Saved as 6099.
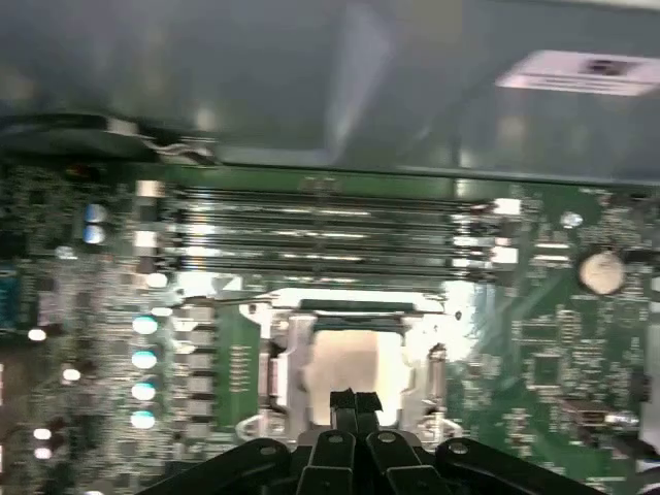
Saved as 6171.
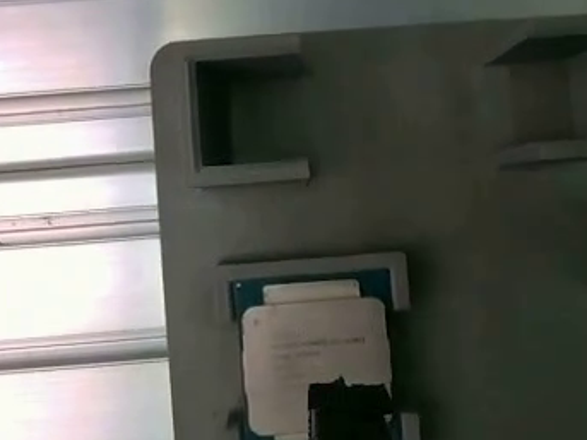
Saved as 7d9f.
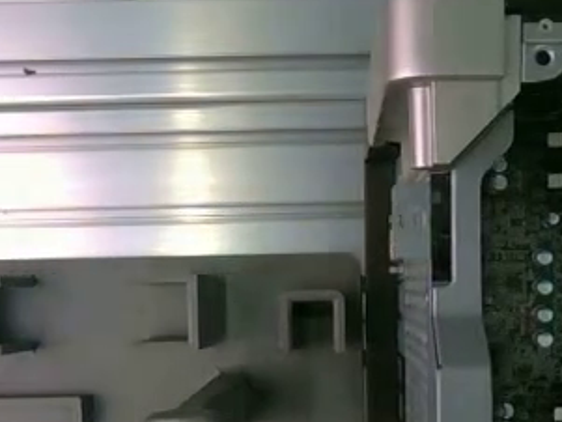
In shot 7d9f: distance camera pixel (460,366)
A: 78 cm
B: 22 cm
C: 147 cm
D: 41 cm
B
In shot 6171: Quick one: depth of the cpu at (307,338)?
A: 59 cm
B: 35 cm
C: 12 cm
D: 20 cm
D
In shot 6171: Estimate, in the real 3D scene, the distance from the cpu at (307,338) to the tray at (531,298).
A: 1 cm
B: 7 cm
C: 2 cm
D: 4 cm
B
